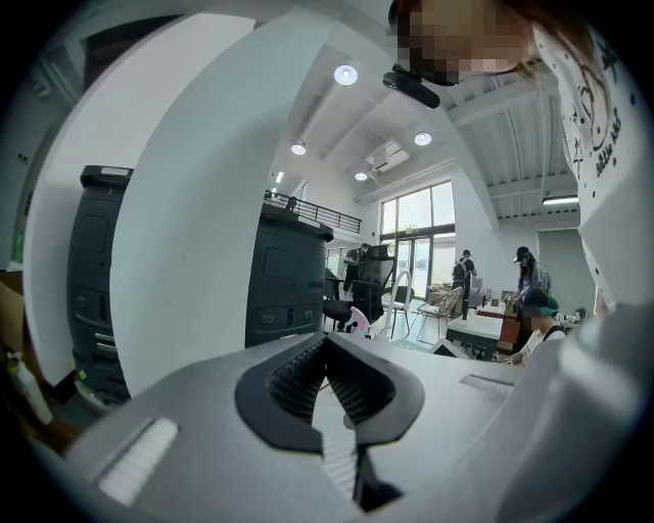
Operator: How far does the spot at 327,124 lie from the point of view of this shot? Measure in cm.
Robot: About 401.9 cm
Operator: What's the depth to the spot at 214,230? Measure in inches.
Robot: About 6.7 in
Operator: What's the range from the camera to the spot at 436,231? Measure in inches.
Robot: About 173.8 in
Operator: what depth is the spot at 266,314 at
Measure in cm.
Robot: About 61.4 cm
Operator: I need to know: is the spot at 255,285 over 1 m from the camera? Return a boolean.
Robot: False
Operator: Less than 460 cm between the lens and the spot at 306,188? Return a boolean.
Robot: False
